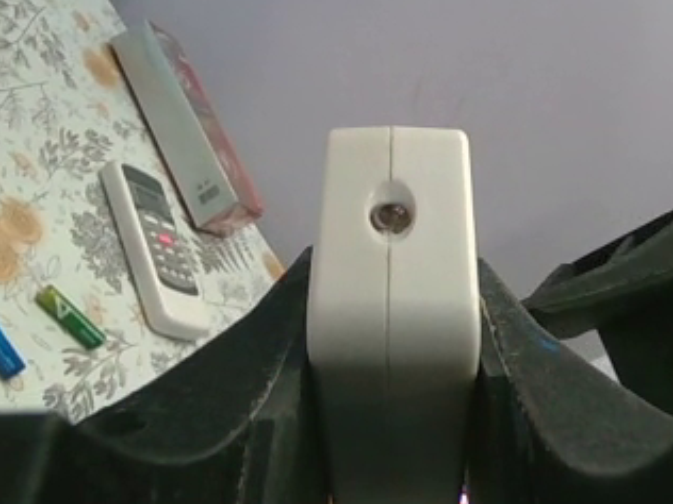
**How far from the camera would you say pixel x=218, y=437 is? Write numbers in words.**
Seven centimetres.

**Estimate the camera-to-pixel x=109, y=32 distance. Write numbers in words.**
Seventy-five centimetres.

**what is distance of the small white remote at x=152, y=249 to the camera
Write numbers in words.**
Fifty-seven centimetres.

